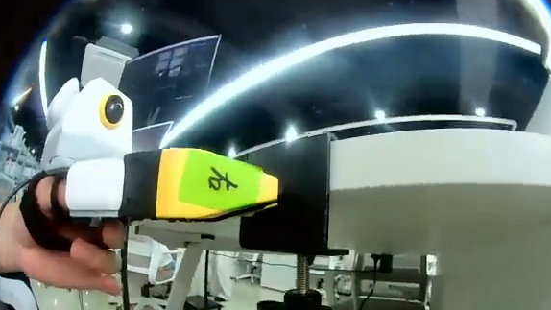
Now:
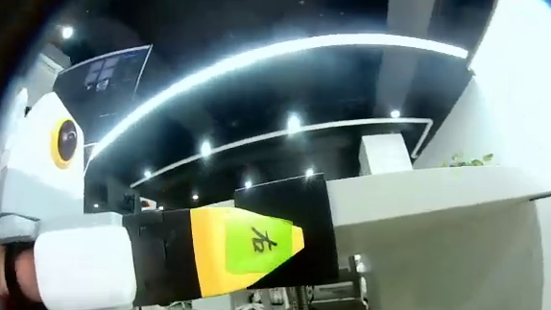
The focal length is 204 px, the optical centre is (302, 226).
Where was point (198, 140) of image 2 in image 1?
[283, 126]
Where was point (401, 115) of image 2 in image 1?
[486, 114]
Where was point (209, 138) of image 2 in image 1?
[295, 124]
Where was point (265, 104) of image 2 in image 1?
[345, 93]
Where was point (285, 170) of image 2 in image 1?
hidden
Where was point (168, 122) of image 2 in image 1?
[251, 107]
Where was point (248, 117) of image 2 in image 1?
[331, 106]
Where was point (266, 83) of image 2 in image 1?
[347, 72]
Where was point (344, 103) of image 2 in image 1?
[427, 96]
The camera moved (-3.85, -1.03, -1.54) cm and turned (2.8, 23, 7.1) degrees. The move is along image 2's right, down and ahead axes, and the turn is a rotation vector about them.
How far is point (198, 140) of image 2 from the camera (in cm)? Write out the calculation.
Same point in image 1: (283, 126)
Lens distortion: too large to triangulate
Estimated depth ≈ 303.4 cm
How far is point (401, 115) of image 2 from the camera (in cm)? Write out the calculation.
Same point in image 1: (486, 114)
Lens distortion: too large to triangulate
Estimated depth ≈ 297.6 cm
